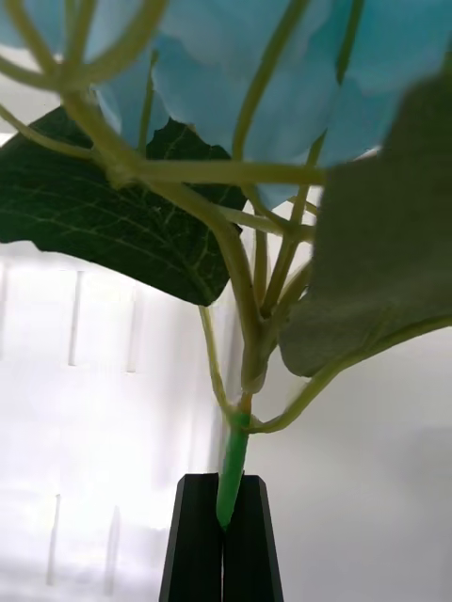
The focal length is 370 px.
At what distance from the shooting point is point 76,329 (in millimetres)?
288

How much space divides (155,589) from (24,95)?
0.403 m

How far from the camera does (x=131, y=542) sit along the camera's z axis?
0.937ft

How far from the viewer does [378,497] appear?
281 millimetres

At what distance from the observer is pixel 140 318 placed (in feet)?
0.939

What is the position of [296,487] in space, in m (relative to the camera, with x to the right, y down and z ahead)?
(0.056, 0.145, 0.285)

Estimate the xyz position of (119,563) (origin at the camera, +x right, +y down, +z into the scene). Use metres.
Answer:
(-0.082, 0.207, 0.286)

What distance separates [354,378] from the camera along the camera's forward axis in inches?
11.09

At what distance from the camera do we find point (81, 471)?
0.944ft

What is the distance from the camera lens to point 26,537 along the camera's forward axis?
291mm

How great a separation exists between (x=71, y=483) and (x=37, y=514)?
0.038 meters

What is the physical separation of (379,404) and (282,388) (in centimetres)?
7.5

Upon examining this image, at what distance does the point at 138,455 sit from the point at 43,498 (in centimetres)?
8.5

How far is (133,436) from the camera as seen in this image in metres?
0.285

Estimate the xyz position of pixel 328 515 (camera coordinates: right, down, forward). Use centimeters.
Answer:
(8.1, 16.7, 28.3)

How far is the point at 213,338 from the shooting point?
0.285 meters

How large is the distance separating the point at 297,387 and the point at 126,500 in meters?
0.160

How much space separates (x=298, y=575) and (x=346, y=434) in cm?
11.8
